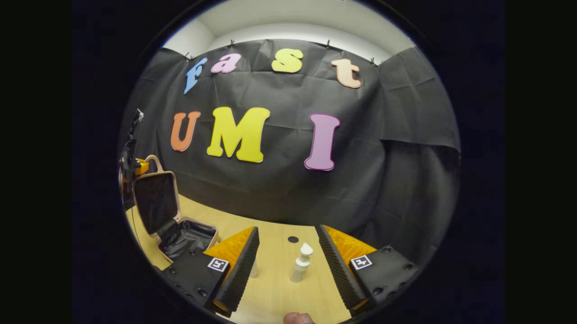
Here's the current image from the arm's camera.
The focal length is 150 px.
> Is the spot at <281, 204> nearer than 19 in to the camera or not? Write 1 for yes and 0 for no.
0
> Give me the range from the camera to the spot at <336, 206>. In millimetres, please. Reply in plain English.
The spot at <336, 206> is at a depth of 818 mm.
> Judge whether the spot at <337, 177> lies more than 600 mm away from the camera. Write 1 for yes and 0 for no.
1
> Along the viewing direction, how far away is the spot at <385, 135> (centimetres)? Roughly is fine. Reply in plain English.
From the lens, the spot at <385, 135> is about 75 cm away.
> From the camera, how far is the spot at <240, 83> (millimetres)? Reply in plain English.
In this image, the depth of the spot at <240, 83> is roughly 707 mm.
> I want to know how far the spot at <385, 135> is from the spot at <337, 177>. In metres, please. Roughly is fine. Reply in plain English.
The spot at <385, 135> and the spot at <337, 177> sit about 0.45 m from each other.
